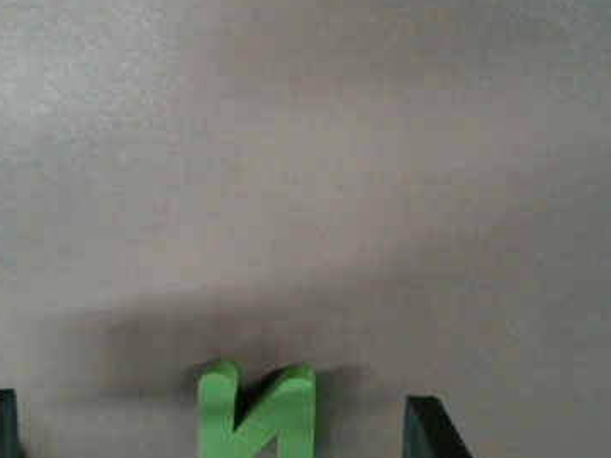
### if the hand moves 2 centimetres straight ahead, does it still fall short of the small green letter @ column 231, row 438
no

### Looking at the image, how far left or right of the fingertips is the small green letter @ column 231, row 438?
right: 0.5 centimetres

